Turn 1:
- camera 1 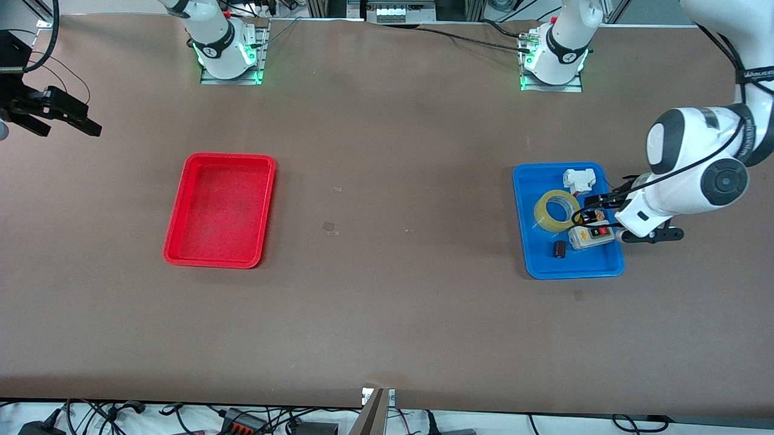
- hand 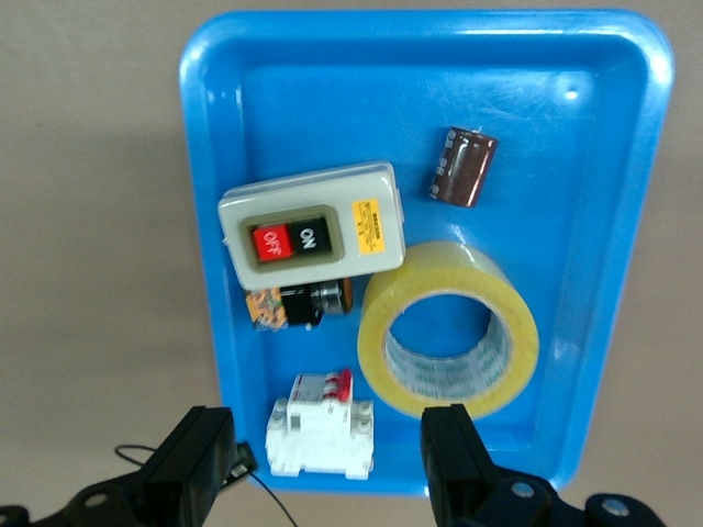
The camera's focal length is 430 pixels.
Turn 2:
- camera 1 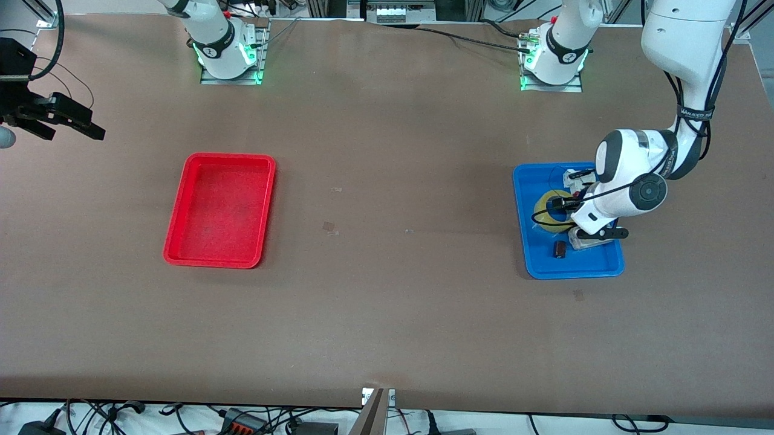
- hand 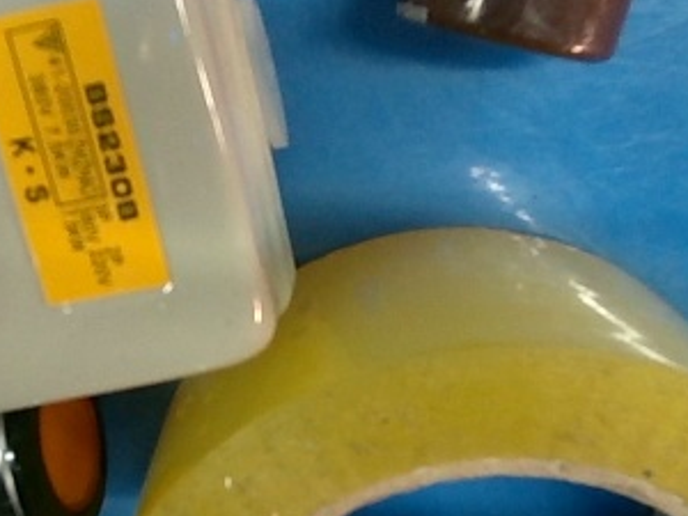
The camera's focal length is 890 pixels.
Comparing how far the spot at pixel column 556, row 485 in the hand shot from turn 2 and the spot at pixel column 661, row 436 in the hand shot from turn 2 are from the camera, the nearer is the spot at pixel column 661, row 436 in the hand shot from turn 2.
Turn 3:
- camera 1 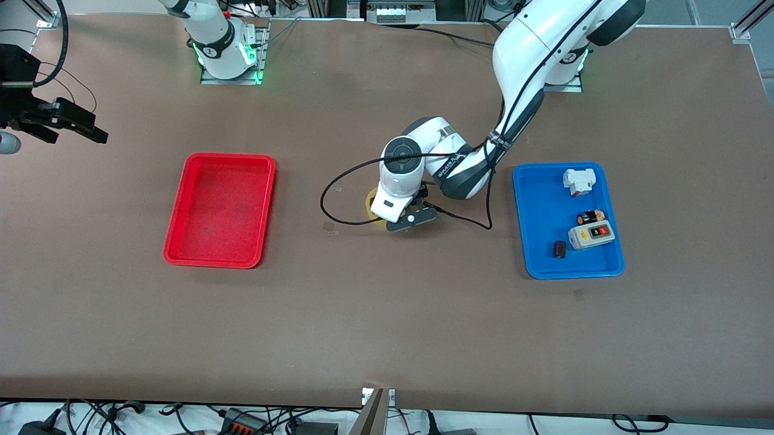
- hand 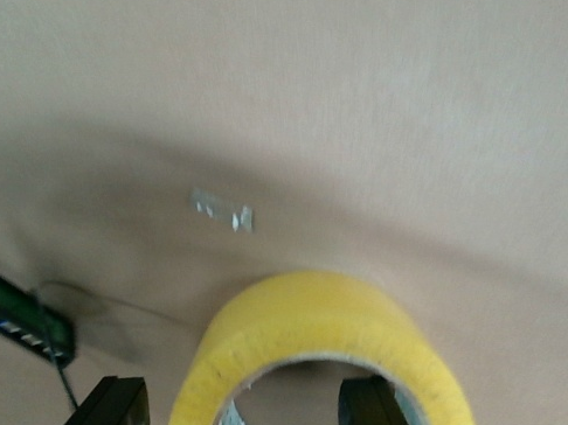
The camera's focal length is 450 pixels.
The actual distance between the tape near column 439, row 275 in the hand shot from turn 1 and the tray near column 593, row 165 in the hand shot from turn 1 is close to 12 cm.
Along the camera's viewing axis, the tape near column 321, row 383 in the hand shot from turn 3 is 21 cm out.
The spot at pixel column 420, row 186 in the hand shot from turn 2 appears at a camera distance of 15 cm.
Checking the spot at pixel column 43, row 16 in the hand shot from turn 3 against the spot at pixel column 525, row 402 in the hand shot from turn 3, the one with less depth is the spot at pixel column 43, row 16 in the hand shot from turn 3.
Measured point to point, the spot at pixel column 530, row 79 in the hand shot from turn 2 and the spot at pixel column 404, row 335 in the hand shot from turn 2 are 5 cm apart.
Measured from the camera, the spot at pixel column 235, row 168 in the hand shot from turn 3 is 19 cm away.
